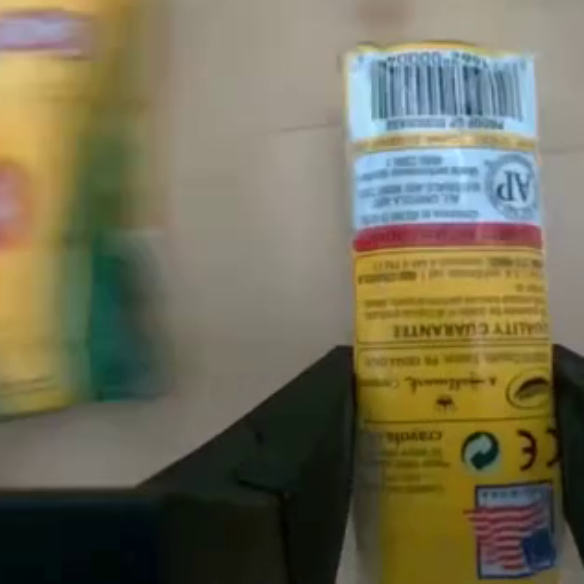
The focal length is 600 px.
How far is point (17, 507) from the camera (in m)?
0.035
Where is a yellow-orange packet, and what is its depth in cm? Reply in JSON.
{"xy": [440, 246], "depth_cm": 9.2}
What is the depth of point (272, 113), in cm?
11.7
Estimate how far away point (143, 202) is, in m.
0.115
